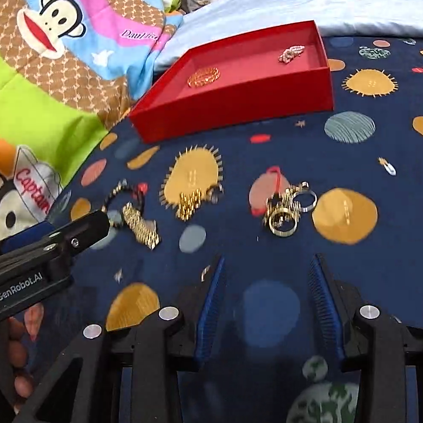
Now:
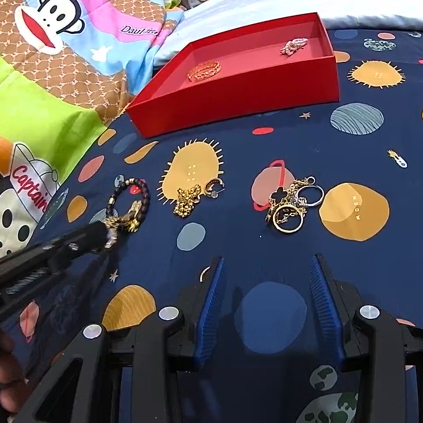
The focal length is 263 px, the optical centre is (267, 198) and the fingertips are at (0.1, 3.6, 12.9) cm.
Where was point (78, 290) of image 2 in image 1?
[83, 290]
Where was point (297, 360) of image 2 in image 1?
[292, 354]
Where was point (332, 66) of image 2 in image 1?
[327, 77]
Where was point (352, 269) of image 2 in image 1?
[342, 270]
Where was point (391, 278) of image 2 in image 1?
[379, 278]
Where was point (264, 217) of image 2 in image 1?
[261, 221]
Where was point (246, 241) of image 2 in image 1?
[243, 244]
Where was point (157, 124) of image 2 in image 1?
[158, 130]
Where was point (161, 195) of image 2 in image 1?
[163, 199]
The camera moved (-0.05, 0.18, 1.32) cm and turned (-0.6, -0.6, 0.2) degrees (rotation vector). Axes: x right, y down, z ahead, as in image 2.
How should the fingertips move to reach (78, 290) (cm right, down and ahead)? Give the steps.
Same point in image 1: (83, 290)
Lens distortion: too large to triangulate
Estimated depth ≈ 18.1 cm
Right of the camera ≈ -17.0 cm
Down from the camera ≈ 8.3 cm
Offset = (right, down, depth) − fingertips = (-17.0, 8.3, 18.1) − (0.1, 3.6, 12.9) = (-17.1, 4.7, 5.2) cm
Would the fingertips close on that exact spot? no
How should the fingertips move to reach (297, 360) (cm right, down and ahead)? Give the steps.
Same point in image 1: (292, 354)
Lens distortion: too large to triangulate
Estimated depth ≈ 11.9 cm
Right of the camera ≈ 1.6 cm
Down from the camera ≈ 8.5 cm
Offset = (right, down, depth) − fingertips = (1.6, 8.5, 11.9) − (0.1, 3.6, 12.9) = (1.5, 4.9, -1.0) cm
Would the fingertips close on that exact spot? no
